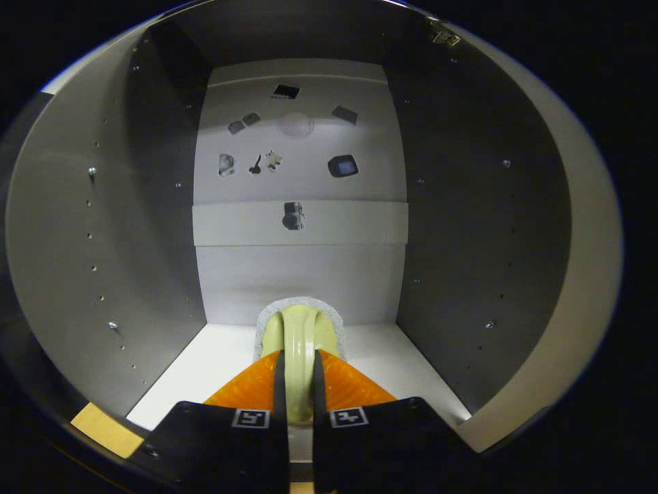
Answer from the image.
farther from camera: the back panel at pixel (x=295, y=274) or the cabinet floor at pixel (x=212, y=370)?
the back panel
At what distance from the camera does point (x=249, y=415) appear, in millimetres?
55 millimetres
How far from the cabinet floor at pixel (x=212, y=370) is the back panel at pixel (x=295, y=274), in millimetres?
211 millimetres
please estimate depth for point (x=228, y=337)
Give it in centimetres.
31.1 centimetres
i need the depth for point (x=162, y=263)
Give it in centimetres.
23.3 centimetres
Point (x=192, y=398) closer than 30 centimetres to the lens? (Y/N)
Y
